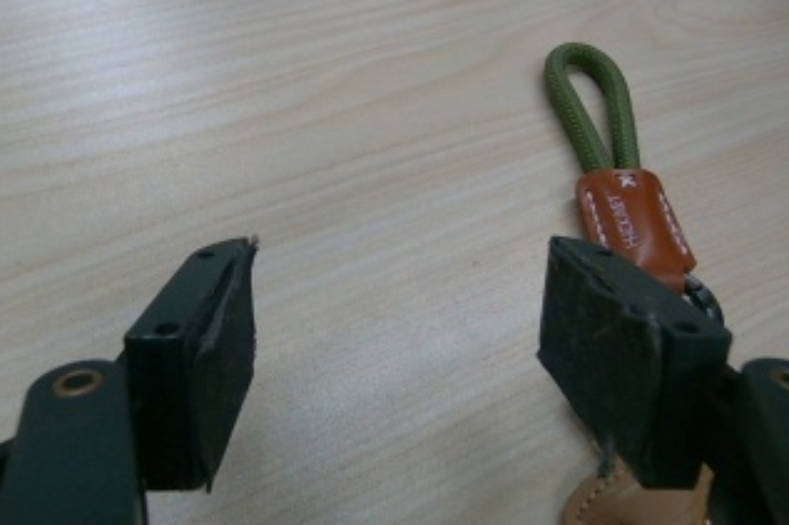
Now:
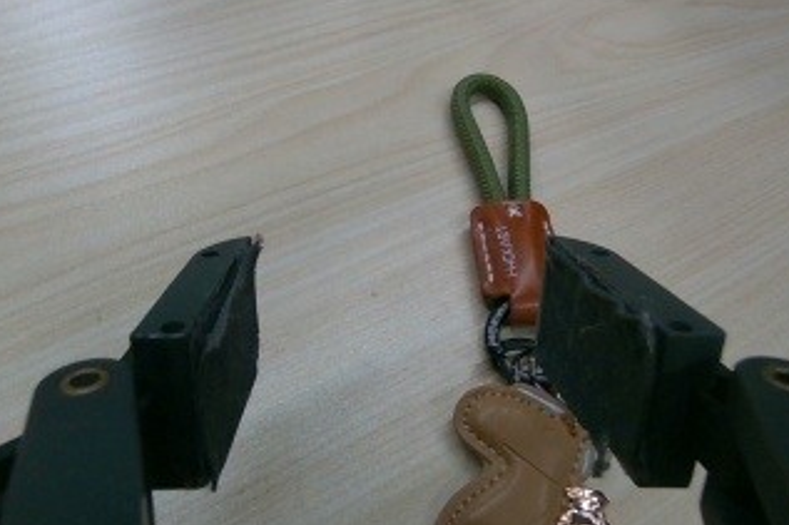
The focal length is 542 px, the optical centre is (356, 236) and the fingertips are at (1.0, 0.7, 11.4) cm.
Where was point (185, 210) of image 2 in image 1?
[265, 170]
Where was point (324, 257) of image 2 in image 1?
[420, 223]
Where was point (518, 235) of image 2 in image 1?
[635, 205]
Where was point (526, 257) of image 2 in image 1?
[644, 228]
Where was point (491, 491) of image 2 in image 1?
[623, 479]
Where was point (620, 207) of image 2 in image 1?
[734, 185]
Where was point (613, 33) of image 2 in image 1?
[707, 10]
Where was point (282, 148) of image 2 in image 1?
[367, 111]
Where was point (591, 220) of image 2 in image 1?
[702, 197]
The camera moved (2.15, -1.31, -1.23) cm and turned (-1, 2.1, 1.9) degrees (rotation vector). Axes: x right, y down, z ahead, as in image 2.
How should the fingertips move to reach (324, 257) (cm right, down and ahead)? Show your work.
In image 1: (420, 223)
Lens distortion: small
With the camera's turn undone = (420, 223) rotated by (1, -2.1, -1.9) degrees = (399, 212)
Disparity in x = 399 - 324 = 75 px
Pixels from centre = 399 - 356 = 43 px
Depth = (focal length * move right - pixels from centre * move ahead) / disparity = (542 * 2.15 - 43 * (-1.23)) / 75 = (1165.3 - (-52.89)) / 75 = 1218.19 / 75 = 16.2 cm
Right of the camera = (x - centre x) * depth / focal length = (324 - 356) * 16.2 / 542 = -1.0 cm
Down from the camera = (y - centre y) * depth / focal length = (257 - 236) * 16.2 / 542 = 0.6 cm
Offset = (right, down, depth) - fingertips = (-1.0, 0.6, 16.2) - (1.0, 0.7, 11.4) = (-2.0, -0.1, 4.8) cm
Is that point where the fingertips would close? no
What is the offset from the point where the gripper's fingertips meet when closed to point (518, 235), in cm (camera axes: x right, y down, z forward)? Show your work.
In image 1: (635, 205)
Lens distortion: small
With the camera's turn undone = (635, 205) rotated by (1, -2.1, -1.9) degrees = (609, 187)
Disparity in x = 609 - 518 = 91 px
Pixels from centre = 609 - 356 = 253 px
Depth = (focal length * move right - pixels from centre * move ahead) / disparity = (542 * 2.15 - 253 * (-1.23)) / 91 = (1165.3 - (-311.19)) / 91 = 1476.49 / 91 = 16.2 cm
Right of the camera = (x - centre x) * depth / focal length = (518 - 356) * 16.2 / 542 = 4.8 cm
Down from the camera = (y - centre y) * depth / focal length = (235 - 236) * 16.2 / 542 = 0.0 cm
Offset = (right, down, depth) - fingertips = (4.8, 0.0, 16.2) - (1.0, 0.7, 11.4) = (3.8, -0.7, 4.8) cm
Is that point where the fingertips would close? no
